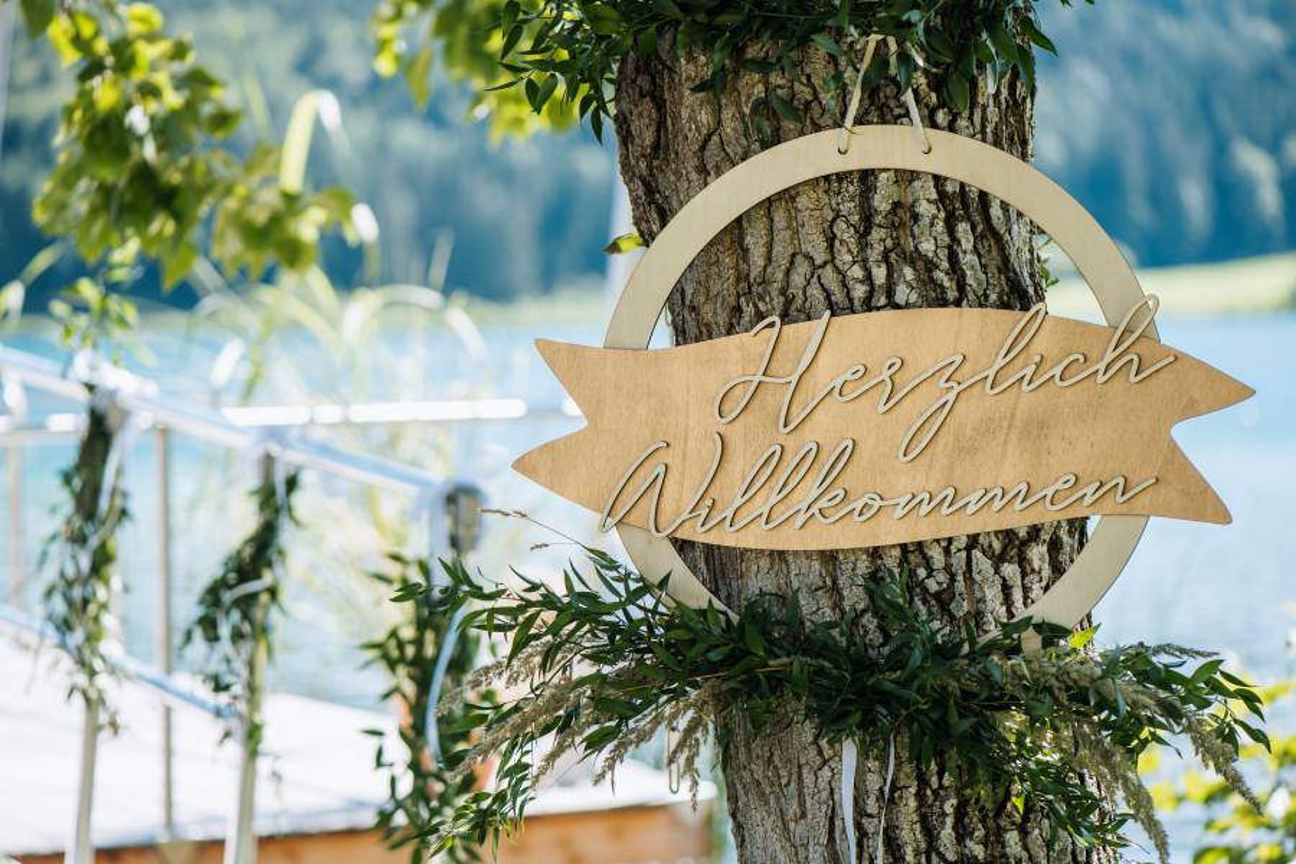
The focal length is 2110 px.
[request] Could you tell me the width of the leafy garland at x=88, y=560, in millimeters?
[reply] 150 millimeters
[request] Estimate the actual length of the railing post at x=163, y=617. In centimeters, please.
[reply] 93.8 centimeters end to end.
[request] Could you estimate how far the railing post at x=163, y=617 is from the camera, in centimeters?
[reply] I'd estimate 484.6 centimeters.
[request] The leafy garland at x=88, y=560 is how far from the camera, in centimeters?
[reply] I'd estimate 436.1 centimeters.
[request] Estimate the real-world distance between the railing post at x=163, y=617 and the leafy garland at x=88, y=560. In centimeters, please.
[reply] The distance is about 51.2 centimeters.
